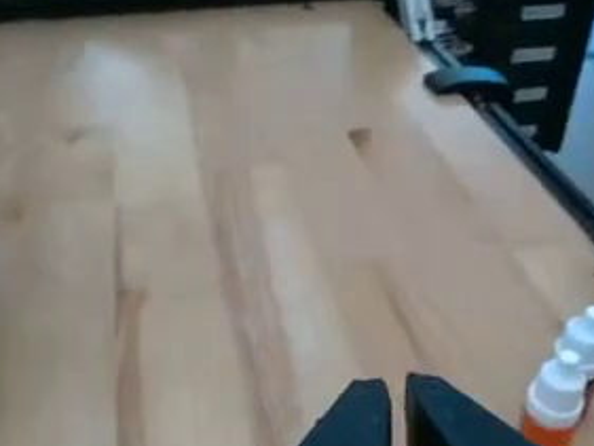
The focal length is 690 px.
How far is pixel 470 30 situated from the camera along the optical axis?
67.2 centimetres

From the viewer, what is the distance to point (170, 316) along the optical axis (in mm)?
290

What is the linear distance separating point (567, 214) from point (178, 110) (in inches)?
9.80

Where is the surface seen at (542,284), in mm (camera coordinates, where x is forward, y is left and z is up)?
(299, -109, -27)

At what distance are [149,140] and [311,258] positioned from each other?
0.505 ft

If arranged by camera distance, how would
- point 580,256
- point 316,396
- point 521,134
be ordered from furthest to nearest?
point 521,134 → point 580,256 → point 316,396

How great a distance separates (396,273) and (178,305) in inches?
3.84

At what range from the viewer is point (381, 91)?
471 millimetres

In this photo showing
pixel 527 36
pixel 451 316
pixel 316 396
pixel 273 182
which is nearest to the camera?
pixel 316 396

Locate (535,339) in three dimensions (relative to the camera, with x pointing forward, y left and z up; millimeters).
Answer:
(272, -97, -47)

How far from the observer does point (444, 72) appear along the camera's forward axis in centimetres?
48.2

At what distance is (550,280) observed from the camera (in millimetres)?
302

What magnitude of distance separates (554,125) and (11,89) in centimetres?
54.5

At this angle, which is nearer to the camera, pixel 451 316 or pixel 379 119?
pixel 451 316

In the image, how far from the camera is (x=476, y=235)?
1.088 feet

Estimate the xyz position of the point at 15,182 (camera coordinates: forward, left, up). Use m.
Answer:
(0.384, 0.154, 0.021)

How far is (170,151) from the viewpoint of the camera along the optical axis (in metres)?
0.408

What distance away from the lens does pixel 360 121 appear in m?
0.435

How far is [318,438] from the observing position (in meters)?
0.080

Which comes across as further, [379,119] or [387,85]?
[387,85]

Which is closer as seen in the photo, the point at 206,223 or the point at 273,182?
the point at 206,223

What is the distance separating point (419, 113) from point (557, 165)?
0.324 feet

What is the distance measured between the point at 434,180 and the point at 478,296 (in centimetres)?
9.8
